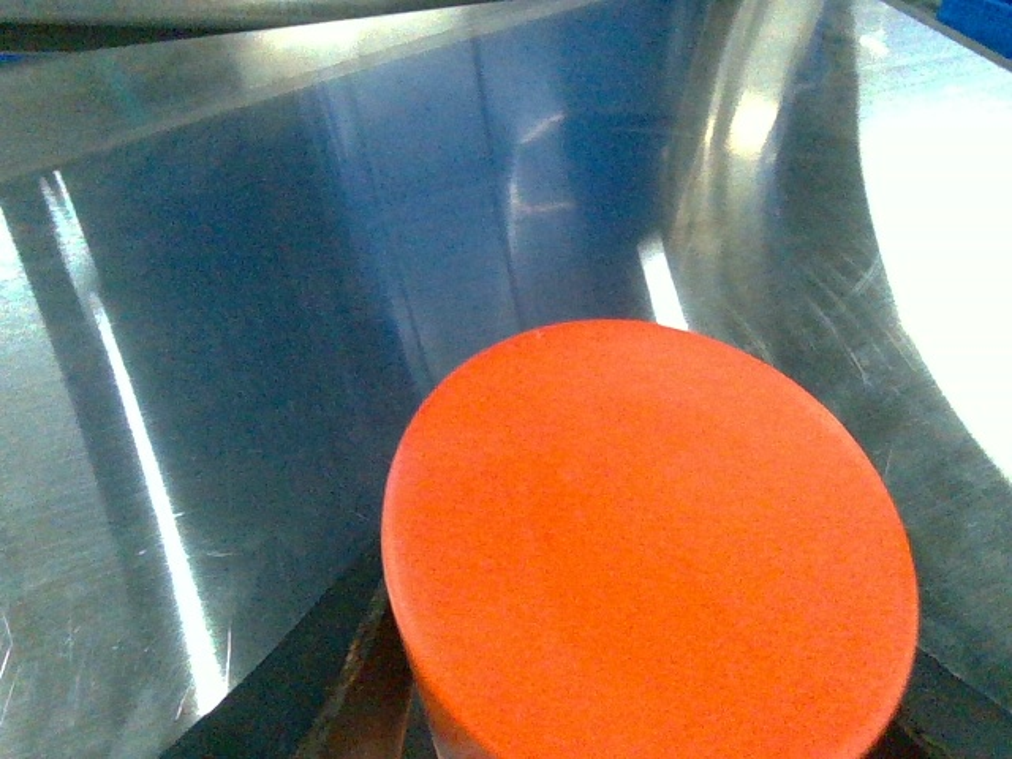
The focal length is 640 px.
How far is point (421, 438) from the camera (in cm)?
6.5
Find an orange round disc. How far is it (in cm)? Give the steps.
Pixel: (649, 554)
Endpoints: (383, 539), (905, 539)
Size in pixels = 905 - 383 = 522 px
Actual size ≈ 5.0 cm
Distance from the camera = focal length · actual size / size in pixels = 640 · 5.0 / 522 = 6.1 cm
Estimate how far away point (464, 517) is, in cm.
6.1
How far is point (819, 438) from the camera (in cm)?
6.4
